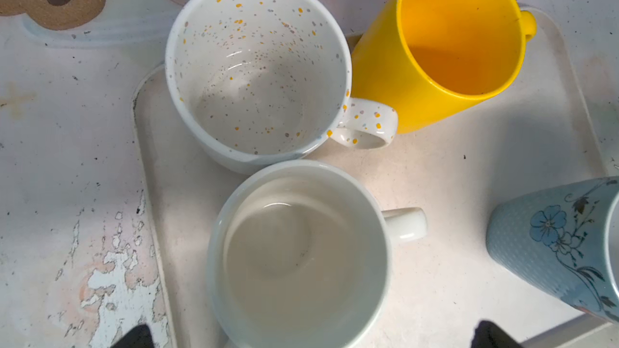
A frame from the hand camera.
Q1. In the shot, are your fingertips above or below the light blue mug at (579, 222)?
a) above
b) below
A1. b) below

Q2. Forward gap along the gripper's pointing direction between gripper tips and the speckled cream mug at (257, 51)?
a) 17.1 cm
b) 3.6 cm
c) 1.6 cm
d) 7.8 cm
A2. a) 17.1 cm

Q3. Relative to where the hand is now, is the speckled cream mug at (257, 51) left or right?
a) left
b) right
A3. a) left

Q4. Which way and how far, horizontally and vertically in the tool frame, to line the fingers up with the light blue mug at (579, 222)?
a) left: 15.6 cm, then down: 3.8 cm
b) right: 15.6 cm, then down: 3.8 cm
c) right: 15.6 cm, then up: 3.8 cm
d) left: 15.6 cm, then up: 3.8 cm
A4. b) right: 15.6 cm, then down: 3.8 cm

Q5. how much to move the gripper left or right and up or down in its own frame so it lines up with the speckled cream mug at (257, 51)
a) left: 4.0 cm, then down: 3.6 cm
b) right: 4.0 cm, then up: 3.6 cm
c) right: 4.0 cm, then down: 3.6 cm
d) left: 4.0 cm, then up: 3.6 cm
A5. d) left: 4.0 cm, then up: 3.6 cm

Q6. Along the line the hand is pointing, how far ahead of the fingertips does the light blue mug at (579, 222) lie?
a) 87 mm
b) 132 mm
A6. a) 87 mm

